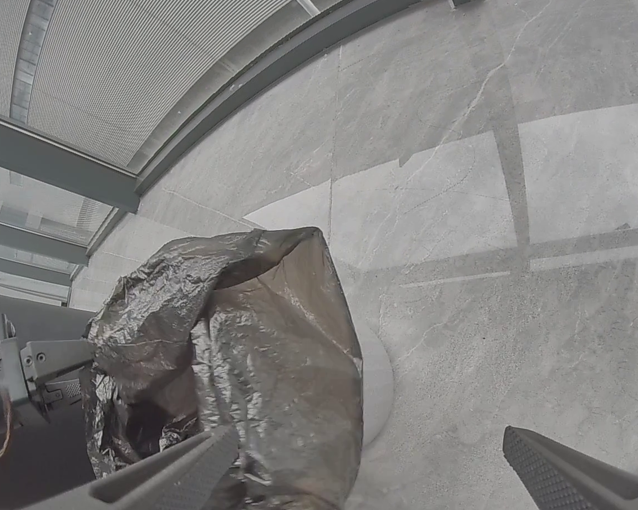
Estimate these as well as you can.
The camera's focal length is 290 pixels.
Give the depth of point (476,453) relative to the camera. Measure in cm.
22 centimeters
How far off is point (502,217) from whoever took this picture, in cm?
28 centimeters
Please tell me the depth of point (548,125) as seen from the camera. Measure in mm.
265 millimeters
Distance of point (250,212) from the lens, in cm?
59 centimeters
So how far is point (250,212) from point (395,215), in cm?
33 centimeters
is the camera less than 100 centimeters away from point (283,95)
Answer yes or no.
yes
